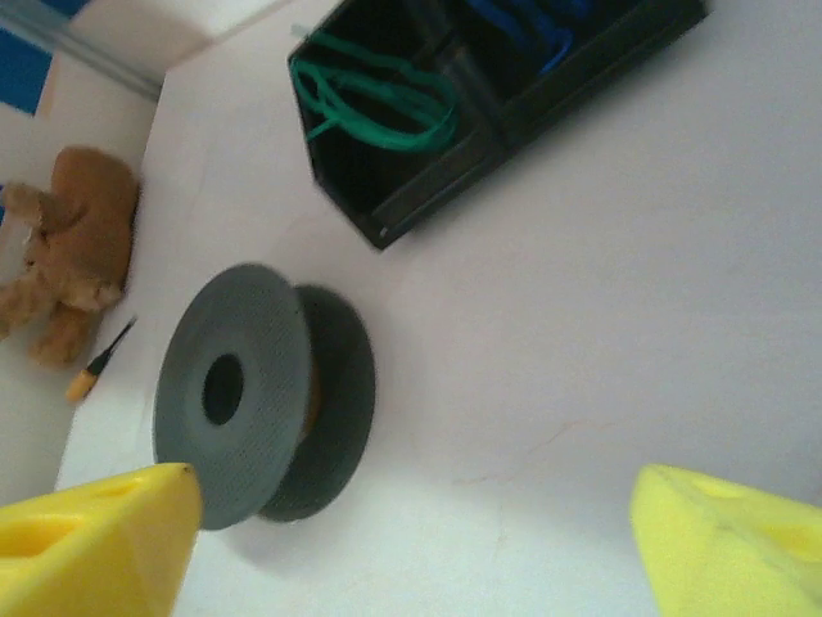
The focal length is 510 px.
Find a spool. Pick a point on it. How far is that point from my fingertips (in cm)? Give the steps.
Where the fingertips would meet: at (415, 489), depth ≈ 9.4 cm
Spool: at (263, 404), depth ≈ 34.4 cm
Forward = object depth − fingertip depth = 34.4 − 9.4 = 25.0 cm
Right of the fingertips ≈ -10.0 cm
Down from the fingertips ≈ 3.2 cm
Straight-line distance = √(forward² + right² + down²) = √(25.0² + (-10.0)² + 3.2²) = 27.1 cm
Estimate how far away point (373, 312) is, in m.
0.39
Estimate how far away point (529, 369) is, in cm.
30.4
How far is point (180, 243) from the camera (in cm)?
62.1
